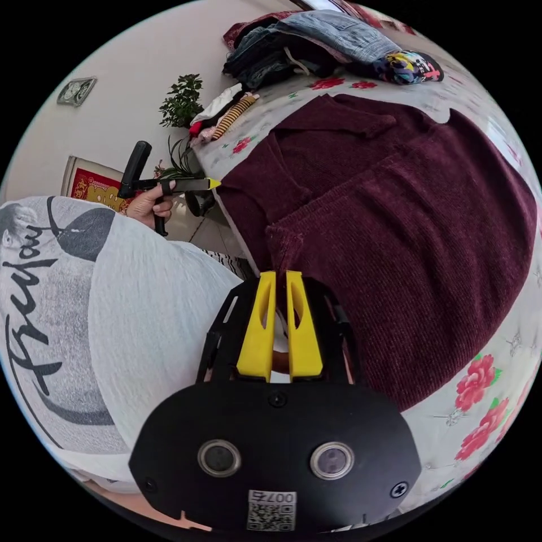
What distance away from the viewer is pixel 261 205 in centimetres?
32.8

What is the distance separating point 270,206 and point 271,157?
0.530 ft

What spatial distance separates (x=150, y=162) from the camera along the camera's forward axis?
1.08 meters

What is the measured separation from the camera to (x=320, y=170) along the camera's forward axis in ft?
0.87

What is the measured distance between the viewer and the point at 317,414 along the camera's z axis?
39 millimetres

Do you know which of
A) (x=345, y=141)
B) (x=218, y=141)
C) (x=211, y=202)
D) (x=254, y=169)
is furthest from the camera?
(x=211, y=202)

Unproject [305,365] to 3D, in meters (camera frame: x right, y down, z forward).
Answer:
(0.014, 0.037, 0.060)

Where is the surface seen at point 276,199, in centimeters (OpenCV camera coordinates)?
(1.0, -16.2, 30.8)

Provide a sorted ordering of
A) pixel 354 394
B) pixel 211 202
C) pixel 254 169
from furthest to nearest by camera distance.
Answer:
pixel 211 202 → pixel 254 169 → pixel 354 394

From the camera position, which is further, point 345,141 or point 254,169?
point 254,169

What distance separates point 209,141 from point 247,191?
0.78 metres

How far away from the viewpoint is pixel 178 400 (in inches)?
1.64

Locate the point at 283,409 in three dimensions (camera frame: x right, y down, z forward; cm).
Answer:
(0.4, 4.3, 4.1)

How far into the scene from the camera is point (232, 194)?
1.302 feet

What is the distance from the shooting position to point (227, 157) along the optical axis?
538mm

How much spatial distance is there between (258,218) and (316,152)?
7.76 inches

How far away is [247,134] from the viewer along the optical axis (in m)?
0.51

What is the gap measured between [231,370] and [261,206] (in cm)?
33.0

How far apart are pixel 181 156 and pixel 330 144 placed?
68.23 inches

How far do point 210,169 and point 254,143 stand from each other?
0.872ft

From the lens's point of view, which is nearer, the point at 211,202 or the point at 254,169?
the point at 254,169

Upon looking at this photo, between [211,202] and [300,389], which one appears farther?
[211,202]

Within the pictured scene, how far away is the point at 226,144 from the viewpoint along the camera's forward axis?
0.59 meters
